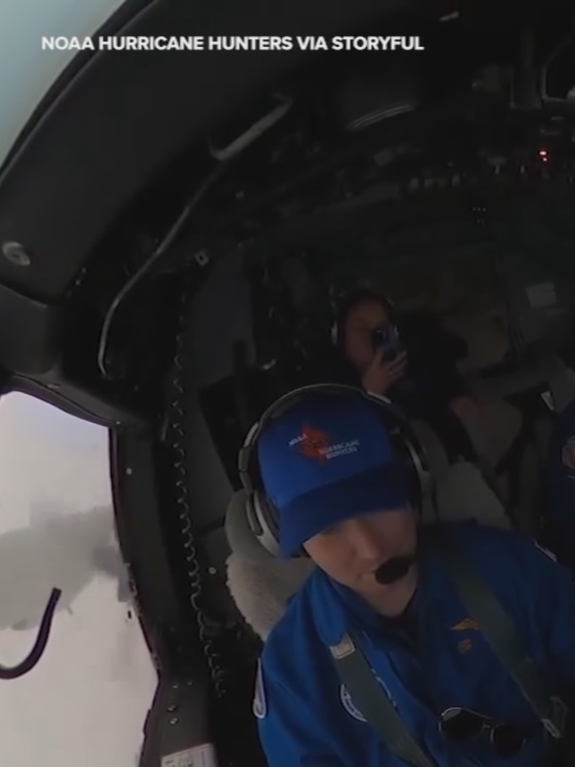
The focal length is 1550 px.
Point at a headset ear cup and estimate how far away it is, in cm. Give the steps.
Location: (264, 523)
Opposite edges: (254, 490), (274, 556)
Span in the image = √((274 − 254)² + (556 − 490)²) = 69 px
Real span ≈ 8.8 cm
Depth = focal length × real span / span in the image = 1550 × 8.8 / 69 = 197.7 cm
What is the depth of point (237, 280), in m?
2.107
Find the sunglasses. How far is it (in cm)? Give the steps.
Location: (481, 725)
Opposite edges: (439, 717), (524, 744)
Span in the image = √((524 − 439)² + (744 − 717)²) = 89 px
Real span ≈ 11.2 cm
Depth = focal length × real span / span in the image = 1550 × 11.2 / 89 = 195.1 cm
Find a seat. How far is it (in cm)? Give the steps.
Location: (285, 578)
Opposite edges: (228, 585), (490, 490)
Span in the image = √((490 − 228)² + (585 − 490)²) = 279 px
Real span ≈ 38.8 cm
Depth = focal length × real span / span in the image = 1550 × 38.8 / 279 = 215.6 cm
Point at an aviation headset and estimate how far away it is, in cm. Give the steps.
Location: (383, 413)
Opposite edges: (242, 484), (412, 430)
Span in the image = √((412 − 242)² + (484 − 430)²) = 178 px
Real span ≈ 23.0 cm
Depth = focal length × real span / span in the image = 1550 × 23.0 / 178 = 200.3 cm
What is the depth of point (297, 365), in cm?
215.2
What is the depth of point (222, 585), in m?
2.233
